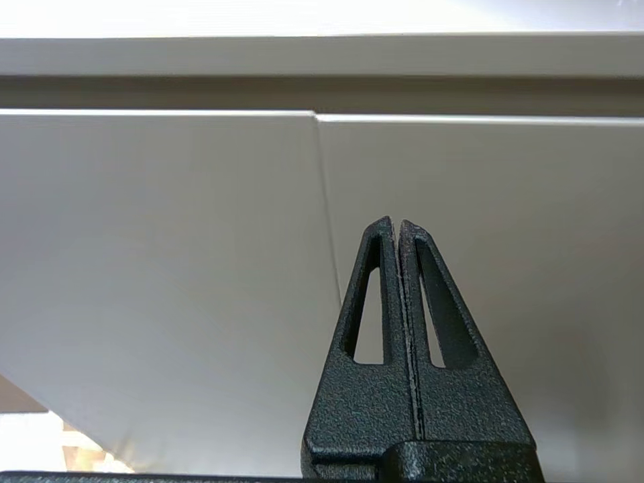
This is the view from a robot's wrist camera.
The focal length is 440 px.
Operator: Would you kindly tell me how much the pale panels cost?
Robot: I'm sorry, but the price of the panels can't be told from a photo.
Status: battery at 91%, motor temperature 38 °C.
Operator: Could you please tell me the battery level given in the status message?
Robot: 91%
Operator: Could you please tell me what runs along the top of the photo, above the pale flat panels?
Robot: A pale horizontal ledge
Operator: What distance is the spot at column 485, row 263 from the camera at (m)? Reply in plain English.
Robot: 0.349 m or so.
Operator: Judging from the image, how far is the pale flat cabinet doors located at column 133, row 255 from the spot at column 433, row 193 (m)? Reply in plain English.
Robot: Looks like 0.285 m.
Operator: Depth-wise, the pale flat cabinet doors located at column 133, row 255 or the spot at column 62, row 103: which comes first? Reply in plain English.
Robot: Going with the spot at column 62, row 103.
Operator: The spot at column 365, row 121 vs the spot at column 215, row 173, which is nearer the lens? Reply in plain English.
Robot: It's the spot at column 365, row 121.
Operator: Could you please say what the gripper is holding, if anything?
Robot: The gripper doesn't appear to be holding anything, as its fingers are closed together.
